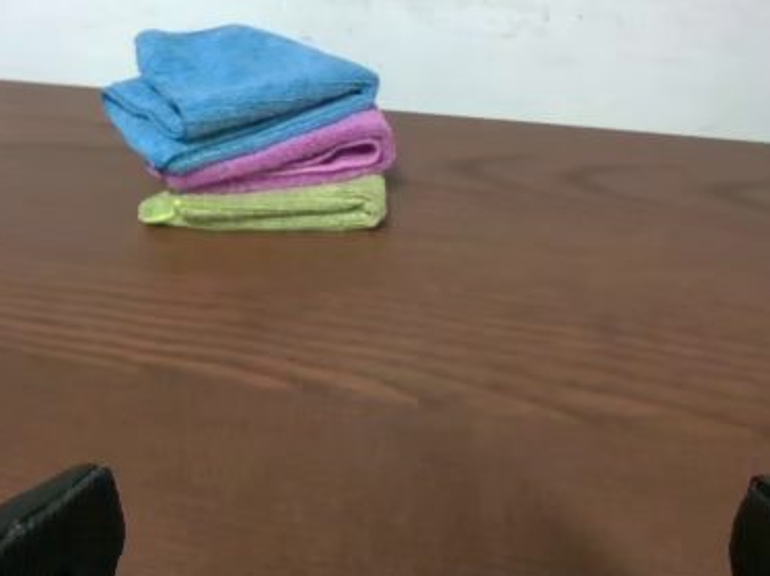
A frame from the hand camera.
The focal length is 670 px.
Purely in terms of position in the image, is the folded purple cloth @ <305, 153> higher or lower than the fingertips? higher
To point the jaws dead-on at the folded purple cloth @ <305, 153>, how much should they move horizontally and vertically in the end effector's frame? 0.076 m to the left and 0.051 m down
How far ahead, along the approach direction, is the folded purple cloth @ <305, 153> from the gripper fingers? 0.349 m
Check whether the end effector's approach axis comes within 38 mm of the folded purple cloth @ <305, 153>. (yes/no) no
